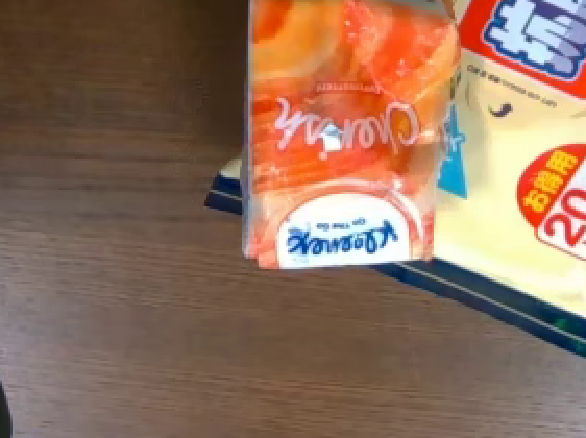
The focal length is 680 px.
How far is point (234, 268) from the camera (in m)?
0.24
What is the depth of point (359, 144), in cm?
17.3
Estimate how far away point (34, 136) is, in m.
0.23
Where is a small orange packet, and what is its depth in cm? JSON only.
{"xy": [353, 49], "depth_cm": 16.8}
